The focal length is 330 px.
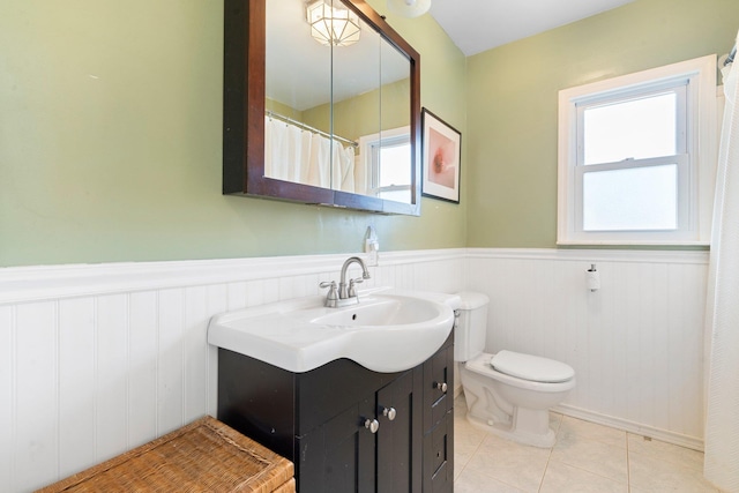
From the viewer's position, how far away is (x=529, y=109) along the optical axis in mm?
2127

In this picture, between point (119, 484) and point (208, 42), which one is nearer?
point (119, 484)

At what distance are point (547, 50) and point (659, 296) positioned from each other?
161 centimetres

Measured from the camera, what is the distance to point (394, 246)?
162cm

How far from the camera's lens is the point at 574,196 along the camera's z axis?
2.01 meters

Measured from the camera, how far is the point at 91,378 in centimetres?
69

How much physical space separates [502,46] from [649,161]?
117 cm

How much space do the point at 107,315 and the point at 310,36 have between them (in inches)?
40.1

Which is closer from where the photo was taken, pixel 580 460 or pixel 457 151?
pixel 580 460

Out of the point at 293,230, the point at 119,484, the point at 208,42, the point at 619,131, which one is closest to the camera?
the point at 119,484

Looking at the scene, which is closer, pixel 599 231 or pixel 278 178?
pixel 278 178

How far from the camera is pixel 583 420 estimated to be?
196 centimetres

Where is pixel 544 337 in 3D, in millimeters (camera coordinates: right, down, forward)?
(1125, 587, 2090)

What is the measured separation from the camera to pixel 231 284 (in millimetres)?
930

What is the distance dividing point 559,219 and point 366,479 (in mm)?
1848

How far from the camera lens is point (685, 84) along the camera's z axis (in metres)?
1.73

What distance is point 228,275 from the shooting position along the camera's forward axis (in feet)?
3.01

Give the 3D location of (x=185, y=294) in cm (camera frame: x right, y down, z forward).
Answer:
(-47, 12, 83)

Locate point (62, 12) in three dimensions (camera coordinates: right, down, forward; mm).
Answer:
(-620, -474, 658)

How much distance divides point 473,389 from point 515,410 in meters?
0.24

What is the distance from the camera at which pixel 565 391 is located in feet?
5.35

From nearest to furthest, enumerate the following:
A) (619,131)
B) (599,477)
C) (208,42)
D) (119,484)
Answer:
1. (119,484)
2. (208,42)
3. (599,477)
4. (619,131)

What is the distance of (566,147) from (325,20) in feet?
5.35
